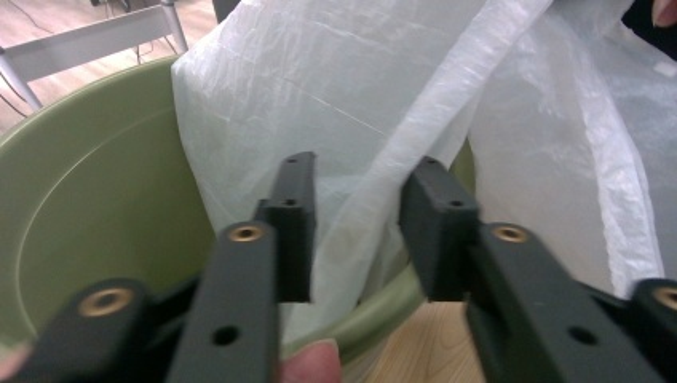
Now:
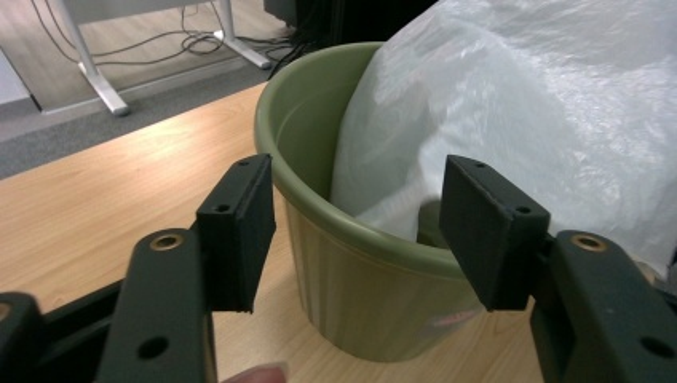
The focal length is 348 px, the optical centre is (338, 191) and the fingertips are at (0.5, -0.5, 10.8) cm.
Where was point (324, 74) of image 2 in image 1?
[128, 103]
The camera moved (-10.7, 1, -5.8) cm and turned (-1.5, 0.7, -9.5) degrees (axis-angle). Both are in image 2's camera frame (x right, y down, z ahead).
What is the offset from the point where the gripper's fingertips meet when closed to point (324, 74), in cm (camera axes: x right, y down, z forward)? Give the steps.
In image 1: (128, 103)
Lens distortion: small
Corrected for the turn = (128, 103) rotated by (1.5, -0.7, 9.5) degrees = (139, 58)
Disparity in x = 139 - 324 = -185 px
Pixels from centre = 139 - 338 = -199 px
Depth = (focal length · move right - pixels from centre · move ahead) / disparity = (348 · (-10.7) - (-199) · (-5.8)) / (-185) = (-3723.6 - 1154.2) / (-185) = -4877.8 / (-185) = 26.4 cm
Right of the camera = (x - centre x) · depth / focal length = (324 - 338) · 26.4 / 348 = -1.1 cm
Down from the camera = (y - centre y) · depth / focal length = (74 - 191) · 26.4 / 348 = -8.9 cm
Offset = (right, down, depth) - fingertips = (-1.1, -8.9, 26.4) - (0.5, -0.5, 10.8) = (-1.6, -8.4, 15.6) cm
Between the fingers? no
